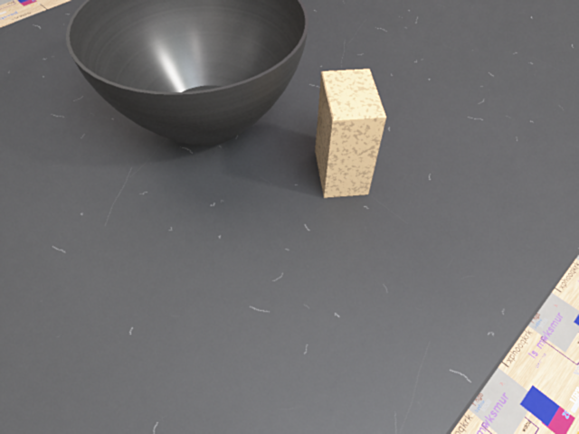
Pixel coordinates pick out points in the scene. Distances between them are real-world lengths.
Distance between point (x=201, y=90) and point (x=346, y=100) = 0.084 m
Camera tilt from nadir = 37 deg
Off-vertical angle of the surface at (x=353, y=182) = 0 deg
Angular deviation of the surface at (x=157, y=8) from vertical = 22 deg
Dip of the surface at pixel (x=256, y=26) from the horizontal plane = 63 deg
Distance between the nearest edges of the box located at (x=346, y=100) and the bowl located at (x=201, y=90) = 0.016 m
